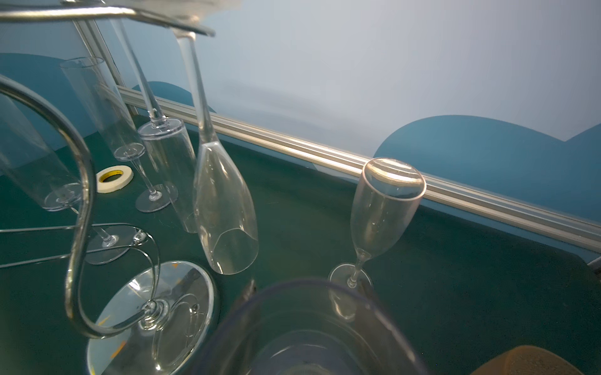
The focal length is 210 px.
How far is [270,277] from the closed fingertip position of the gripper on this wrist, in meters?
0.257

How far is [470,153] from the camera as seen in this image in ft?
1.218

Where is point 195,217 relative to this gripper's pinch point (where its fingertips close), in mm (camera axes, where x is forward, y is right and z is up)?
(91, -93, 12)

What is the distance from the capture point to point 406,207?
0.175m

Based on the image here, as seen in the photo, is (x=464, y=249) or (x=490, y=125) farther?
(x=464, y=249)

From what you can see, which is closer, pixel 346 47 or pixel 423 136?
pixel 346 47

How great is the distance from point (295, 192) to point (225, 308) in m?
0.235

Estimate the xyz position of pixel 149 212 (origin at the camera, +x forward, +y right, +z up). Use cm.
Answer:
(40.1, -29.2, -7.3)

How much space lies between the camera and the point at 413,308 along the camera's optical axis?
0.301 meters

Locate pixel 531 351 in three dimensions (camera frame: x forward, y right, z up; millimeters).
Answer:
(179, 193, -144)

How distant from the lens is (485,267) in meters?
0.349

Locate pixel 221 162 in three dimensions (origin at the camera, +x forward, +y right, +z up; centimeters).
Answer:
(16.4, -6.3, 0.7)

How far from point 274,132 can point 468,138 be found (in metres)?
0.369

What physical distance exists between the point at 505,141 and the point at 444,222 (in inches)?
6.49

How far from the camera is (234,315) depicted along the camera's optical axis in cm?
7.1

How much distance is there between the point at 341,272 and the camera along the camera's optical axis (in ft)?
1.099

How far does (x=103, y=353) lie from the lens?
0.779 feet

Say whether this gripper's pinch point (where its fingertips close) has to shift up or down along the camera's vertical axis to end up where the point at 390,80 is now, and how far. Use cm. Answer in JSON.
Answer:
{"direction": "up", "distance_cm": 19.4}

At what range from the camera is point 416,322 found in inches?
11.37

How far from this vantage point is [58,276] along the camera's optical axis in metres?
0.314

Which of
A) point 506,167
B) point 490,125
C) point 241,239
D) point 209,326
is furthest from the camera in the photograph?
point 506,167

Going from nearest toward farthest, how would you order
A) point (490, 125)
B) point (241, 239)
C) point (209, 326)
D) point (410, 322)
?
point (241, 239) < point (209, 326) < point (410, 322) < point (490, 125)

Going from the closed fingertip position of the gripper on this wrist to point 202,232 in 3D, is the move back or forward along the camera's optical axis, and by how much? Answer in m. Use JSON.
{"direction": "forward", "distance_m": 0.094}

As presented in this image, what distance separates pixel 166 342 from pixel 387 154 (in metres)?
0.443

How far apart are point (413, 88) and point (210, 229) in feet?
1.170

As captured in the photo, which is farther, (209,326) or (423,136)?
(423,136)

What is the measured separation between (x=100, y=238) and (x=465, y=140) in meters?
0.643
